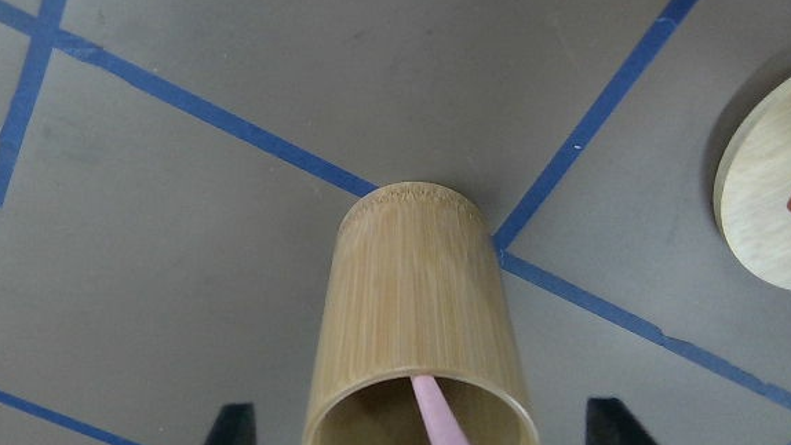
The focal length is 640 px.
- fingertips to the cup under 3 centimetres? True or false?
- False
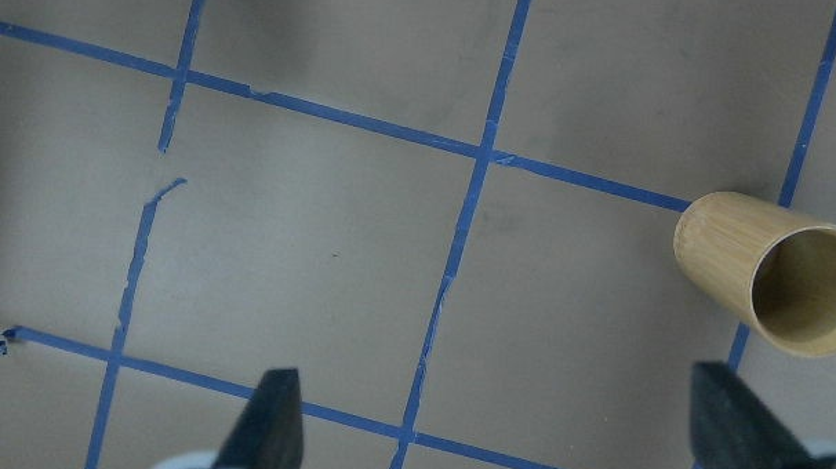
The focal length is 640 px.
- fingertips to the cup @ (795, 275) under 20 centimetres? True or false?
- False
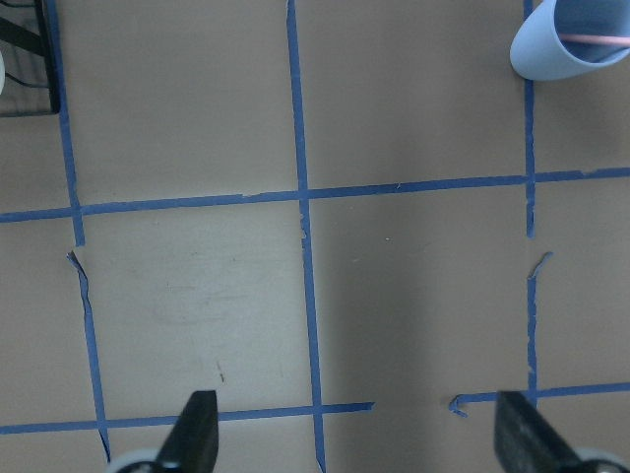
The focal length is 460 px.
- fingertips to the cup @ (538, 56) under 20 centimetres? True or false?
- False
